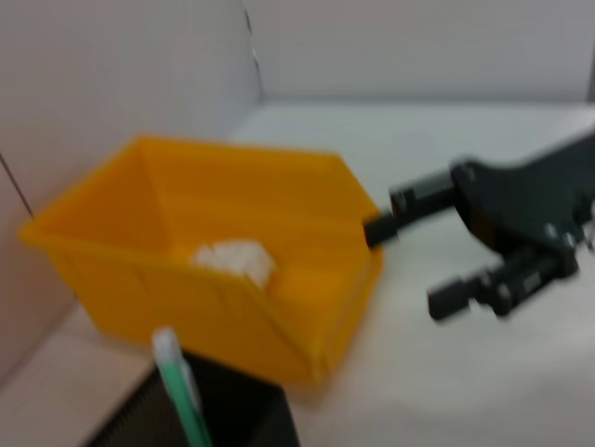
In the real scene, the spot at pixel [578, 168] and the spot at pixel [189, 391] are separated by 21.8 cm, point to point.
In the real scene, the spot at pixel [194, 174] and the spot at pixel [512, 63] are separated by 40.8 cm, point to point.
In the real scene, the spot at pixel [278, 339] and the spot at pixel [281, 319] are separated by 2.0 cm, point to point.
Seen from the camera, the spot at pixel [189, 391] lies at a depth of 28.4 cm.
In this image, the depth of the spot at pixel [578, 168] is roughly 27.3 cm.
Between the spot at pixel [278, 339] and the spot at pixel [194, 174], the one more in the foreground is the spot at pixel [278, 339].
Checking the spot at pixel [588, 52] against the spot at pixel [281, 319], the one with less depth is the spot at pixel [281, 319].
The estimated depth of the spot at pixel [512, 63] from the camera is 65.5 cm.
